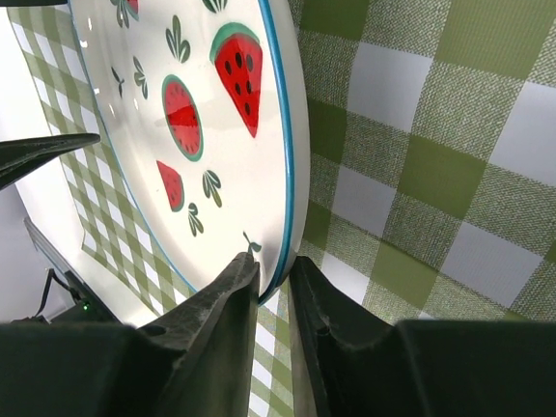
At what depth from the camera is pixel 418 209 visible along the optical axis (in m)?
0.136

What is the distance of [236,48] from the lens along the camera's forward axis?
0.137 m

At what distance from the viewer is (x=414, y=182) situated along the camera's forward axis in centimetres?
13.2

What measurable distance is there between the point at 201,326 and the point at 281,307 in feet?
0.527

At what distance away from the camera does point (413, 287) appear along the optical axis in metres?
0.152

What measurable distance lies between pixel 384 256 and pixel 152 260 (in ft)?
0.837

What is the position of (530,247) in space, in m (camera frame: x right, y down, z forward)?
(0.077, 0.012, 0.114)

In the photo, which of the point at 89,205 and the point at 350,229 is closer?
the point at 350,229

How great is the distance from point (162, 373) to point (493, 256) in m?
0.118

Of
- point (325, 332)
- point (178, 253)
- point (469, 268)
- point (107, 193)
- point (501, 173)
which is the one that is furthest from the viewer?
point (107, 193)

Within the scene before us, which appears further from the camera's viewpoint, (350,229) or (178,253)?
(178,253)

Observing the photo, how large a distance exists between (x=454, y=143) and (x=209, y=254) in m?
0.145

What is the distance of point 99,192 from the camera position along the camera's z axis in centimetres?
37.2

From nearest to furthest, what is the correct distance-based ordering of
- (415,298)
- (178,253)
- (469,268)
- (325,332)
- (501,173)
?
1. (325,332)
2. (501,173)
3. (469,268)
4. (415,298)
5. (178,253)

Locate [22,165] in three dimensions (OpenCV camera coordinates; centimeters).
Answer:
(-16.0, -2.7, 23.6)

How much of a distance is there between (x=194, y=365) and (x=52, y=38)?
330 millimetres

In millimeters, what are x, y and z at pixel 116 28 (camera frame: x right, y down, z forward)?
(-85, -94, 198)

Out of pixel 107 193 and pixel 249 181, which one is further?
pixel 107 193

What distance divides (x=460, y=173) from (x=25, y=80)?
426mm

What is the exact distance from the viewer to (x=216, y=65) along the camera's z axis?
0.151m

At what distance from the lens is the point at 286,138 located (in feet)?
0.336

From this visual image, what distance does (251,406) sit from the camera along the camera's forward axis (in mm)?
335

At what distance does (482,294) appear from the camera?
132mm
